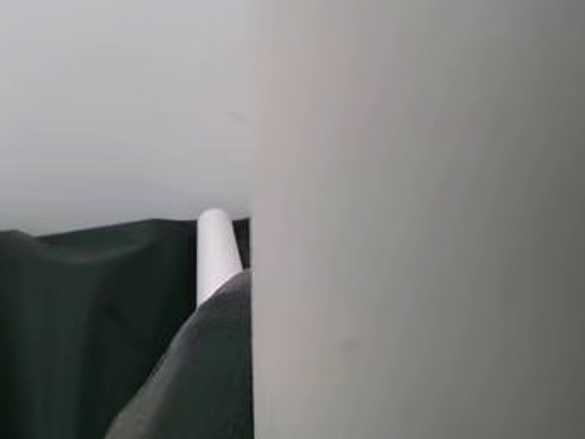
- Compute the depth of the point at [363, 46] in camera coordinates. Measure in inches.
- 2.0 inches
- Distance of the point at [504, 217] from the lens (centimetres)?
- 4.9 centimetres
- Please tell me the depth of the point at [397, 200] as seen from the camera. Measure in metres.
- 0.052 metres
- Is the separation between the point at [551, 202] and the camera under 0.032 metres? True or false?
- false
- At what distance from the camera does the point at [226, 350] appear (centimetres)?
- 6.8 centimetres
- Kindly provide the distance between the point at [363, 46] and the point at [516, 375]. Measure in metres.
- 0.028 metres
